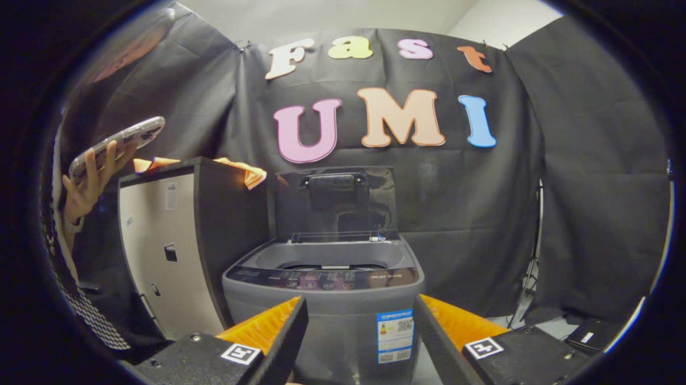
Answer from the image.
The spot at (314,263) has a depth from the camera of 56 cm.
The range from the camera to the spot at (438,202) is 75 cm.
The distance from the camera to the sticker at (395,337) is 27 cm.
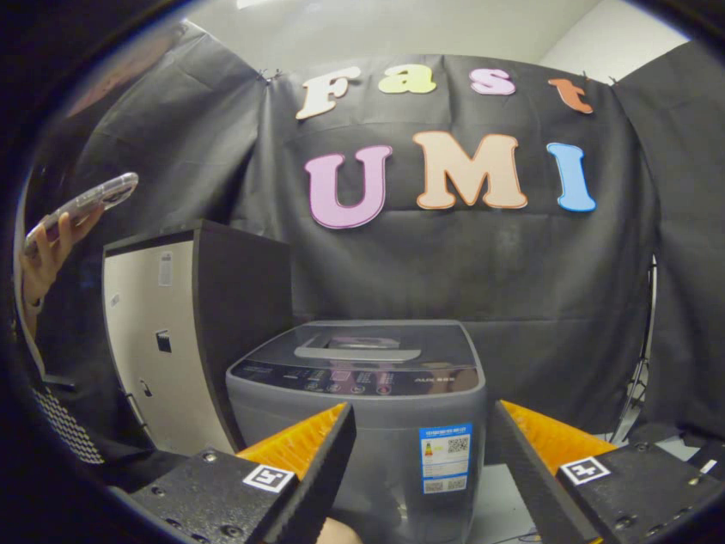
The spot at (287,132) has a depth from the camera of 40 cm.
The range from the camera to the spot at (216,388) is 17 cm.
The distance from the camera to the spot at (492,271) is 32 cm.
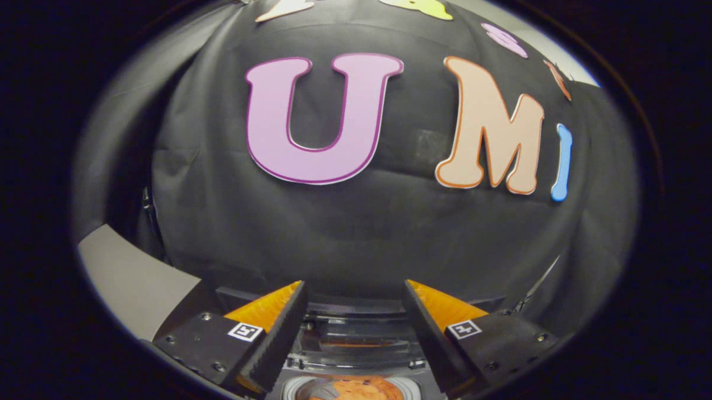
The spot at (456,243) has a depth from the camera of 35 cm.
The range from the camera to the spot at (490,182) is 31 cm.
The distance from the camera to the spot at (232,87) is 26 cm.
